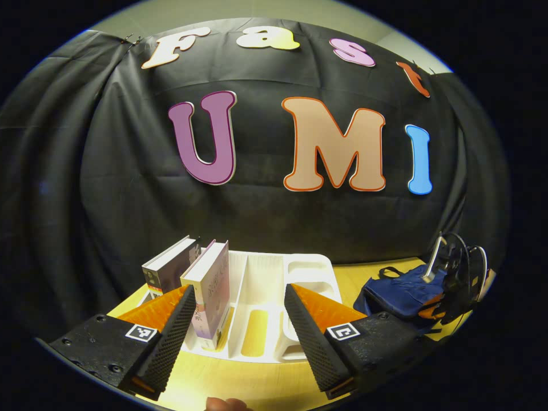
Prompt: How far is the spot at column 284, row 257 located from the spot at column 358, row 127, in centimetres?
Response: About 45.3 cm

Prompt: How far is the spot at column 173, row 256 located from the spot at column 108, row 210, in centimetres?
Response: About 49.0 cm

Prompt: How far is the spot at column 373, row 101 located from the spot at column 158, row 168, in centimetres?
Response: About 78.0 cm

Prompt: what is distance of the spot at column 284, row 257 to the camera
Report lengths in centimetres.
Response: About 37.4 cm

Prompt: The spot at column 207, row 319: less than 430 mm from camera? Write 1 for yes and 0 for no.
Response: 1

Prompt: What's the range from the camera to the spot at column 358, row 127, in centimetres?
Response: About 45.3 cm

